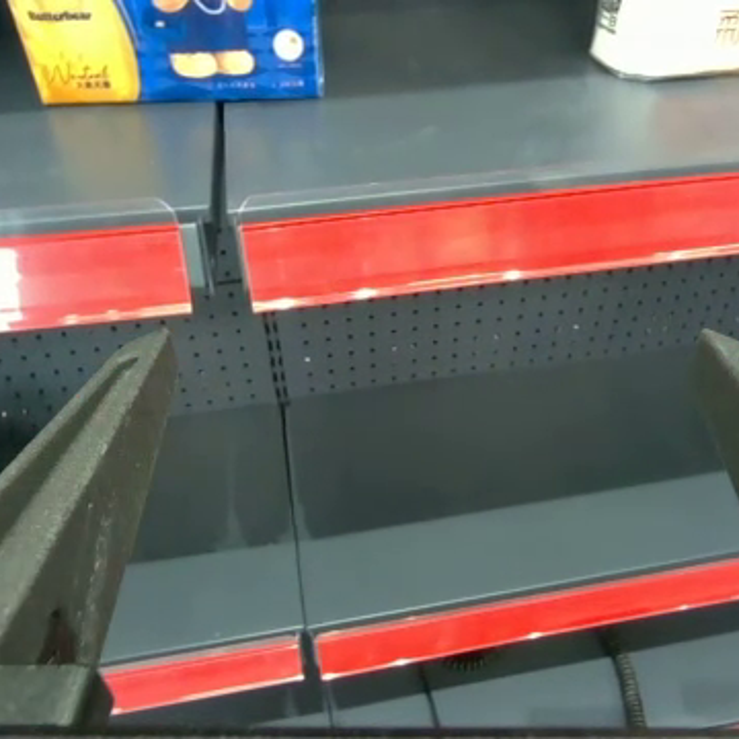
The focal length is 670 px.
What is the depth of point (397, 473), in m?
0.710
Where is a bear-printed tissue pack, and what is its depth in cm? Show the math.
Location: (115, 50)
Edges: (27, 52), (319, 52)
Size in the image = 319 - 27 = 292 px
Real size: about 15.7 cm
Depth = focal length * real size / size in the image = 670 * 15.7 / 292 = 36.0 cm
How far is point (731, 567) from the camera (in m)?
0.639
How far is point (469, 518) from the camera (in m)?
0.669
